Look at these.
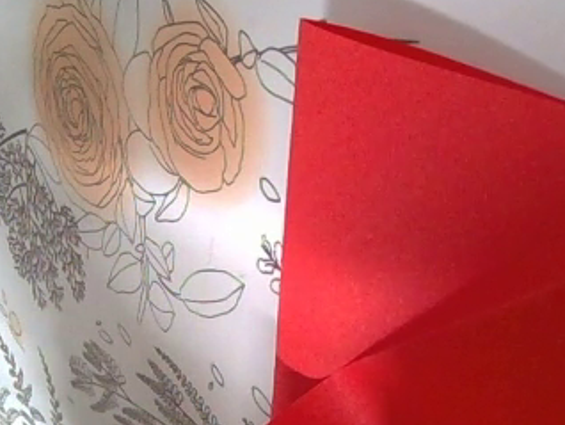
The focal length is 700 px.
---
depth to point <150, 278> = 135 mm
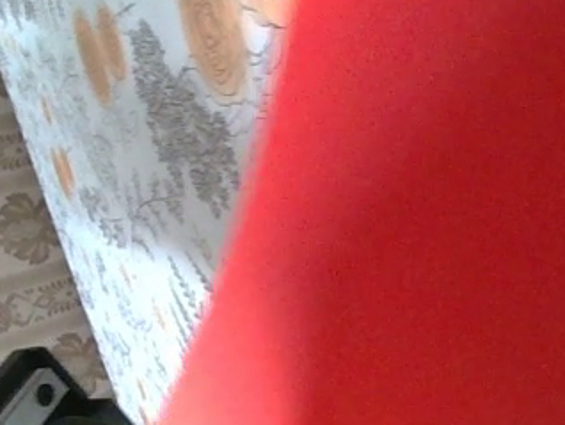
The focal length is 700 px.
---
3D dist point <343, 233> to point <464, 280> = 17 mm
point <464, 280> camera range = 73 mm
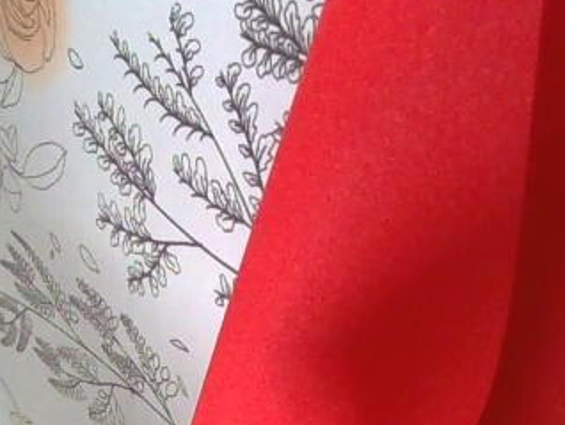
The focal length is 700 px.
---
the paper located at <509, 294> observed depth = 66 mm
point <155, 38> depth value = 105 mm
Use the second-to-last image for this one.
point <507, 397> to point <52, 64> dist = 384 mm
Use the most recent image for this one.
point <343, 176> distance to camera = 78 mm
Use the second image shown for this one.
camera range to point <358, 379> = 87 mm
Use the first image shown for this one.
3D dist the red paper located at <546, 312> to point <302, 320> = 40 mm
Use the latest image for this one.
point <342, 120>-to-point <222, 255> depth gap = 28 mm
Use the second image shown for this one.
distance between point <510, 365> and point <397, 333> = 15 mm
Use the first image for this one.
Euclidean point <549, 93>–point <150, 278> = 91 mm
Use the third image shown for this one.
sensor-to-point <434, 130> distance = 68 mm
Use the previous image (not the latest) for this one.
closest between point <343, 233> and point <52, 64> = point <343, 233>
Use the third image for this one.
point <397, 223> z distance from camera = 73 mm
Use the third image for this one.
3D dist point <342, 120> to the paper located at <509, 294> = 26 mm
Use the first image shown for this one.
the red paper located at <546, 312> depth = 65 mm
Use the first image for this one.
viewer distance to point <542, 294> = 65 mm
